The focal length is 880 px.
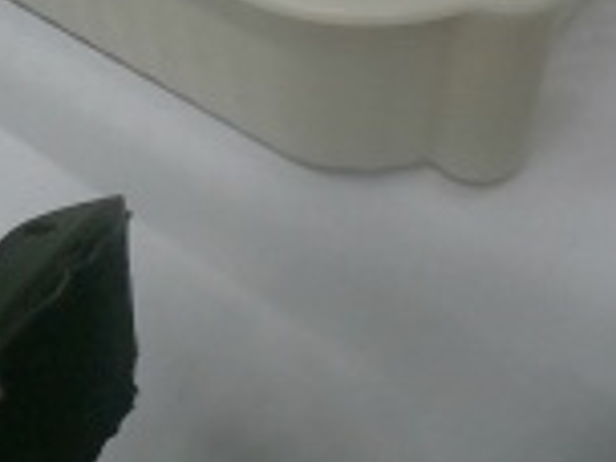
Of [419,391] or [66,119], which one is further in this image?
[66,119]

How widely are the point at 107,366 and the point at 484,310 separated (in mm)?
55

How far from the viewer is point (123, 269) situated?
0.089m

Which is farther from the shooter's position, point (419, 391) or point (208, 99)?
point (208, 99)

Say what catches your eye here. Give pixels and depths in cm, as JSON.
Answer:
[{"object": "tray", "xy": [395, 83], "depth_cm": 11.4}]

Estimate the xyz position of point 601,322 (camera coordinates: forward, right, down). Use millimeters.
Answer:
(119, 40, 12)

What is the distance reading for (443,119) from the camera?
4.78 inches

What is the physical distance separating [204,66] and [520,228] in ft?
0.171

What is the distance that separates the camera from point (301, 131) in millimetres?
127

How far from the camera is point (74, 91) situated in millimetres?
147

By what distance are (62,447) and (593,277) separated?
7.7 cm

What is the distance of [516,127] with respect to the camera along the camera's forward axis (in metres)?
0.122

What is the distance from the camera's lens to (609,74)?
0.475 ft

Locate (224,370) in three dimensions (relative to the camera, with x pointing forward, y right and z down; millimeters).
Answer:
(118, -11, 18)

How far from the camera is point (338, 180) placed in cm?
13.4

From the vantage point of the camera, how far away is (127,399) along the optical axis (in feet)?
0.337

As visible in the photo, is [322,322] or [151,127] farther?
[151,127]

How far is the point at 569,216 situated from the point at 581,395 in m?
0.029
